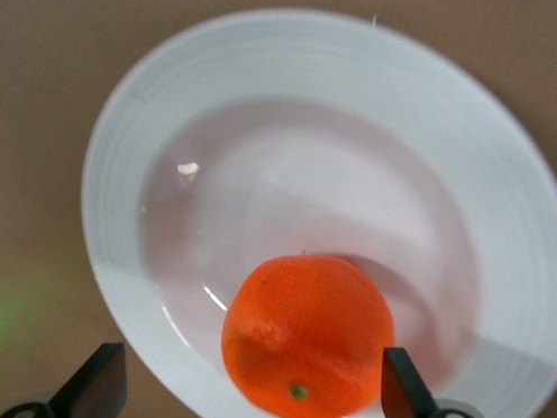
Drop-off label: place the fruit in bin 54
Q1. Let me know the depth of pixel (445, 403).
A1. 0.190 m

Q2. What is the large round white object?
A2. It is a plate.

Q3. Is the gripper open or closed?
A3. It is open.

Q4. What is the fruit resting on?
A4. The orange fruit is resting on the white plate.

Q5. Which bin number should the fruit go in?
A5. Bin 54

